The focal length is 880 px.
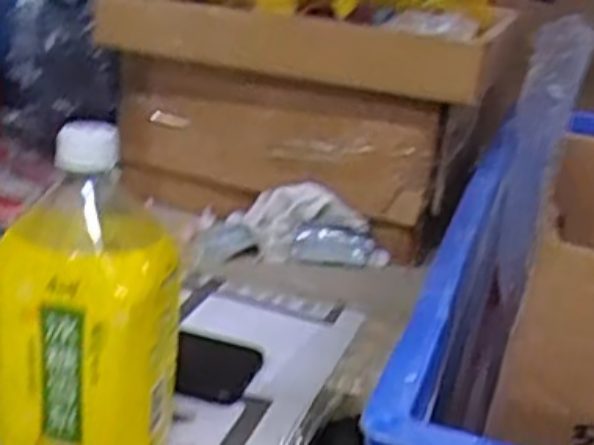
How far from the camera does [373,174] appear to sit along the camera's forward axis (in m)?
0.84

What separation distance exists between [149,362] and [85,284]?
0.06 m

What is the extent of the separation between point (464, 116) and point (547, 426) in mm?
415

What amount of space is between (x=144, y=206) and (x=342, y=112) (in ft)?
0.89

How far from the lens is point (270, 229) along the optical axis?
0.86m

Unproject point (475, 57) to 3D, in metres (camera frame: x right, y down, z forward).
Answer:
(0.151, -0.140, 0.756)

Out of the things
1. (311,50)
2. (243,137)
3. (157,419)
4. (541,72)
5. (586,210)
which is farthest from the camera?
(541,72)

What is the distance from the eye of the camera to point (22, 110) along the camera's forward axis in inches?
42.59

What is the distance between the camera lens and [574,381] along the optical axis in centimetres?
47.4

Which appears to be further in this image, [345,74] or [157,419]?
[345,74]

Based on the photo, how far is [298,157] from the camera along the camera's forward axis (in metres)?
0.87

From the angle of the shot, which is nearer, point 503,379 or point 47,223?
point 503,379

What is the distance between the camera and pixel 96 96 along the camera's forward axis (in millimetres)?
1006

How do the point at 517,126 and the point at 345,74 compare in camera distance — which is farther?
the point at 517,126

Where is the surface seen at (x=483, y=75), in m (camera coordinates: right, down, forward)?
(0.166, -0.131, 0.795)

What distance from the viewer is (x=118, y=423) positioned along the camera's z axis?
481 millimetres

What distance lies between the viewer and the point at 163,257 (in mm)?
481

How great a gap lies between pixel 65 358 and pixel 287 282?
382mm

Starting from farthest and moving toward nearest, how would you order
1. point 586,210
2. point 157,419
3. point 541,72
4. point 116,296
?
1. point 541,72
2. point 586,210
3. point 157,419
4. point 116,296

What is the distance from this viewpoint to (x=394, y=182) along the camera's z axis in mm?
834

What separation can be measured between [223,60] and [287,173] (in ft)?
0.42

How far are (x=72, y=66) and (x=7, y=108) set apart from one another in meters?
0.16

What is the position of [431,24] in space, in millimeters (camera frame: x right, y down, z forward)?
(126, -186, 835)
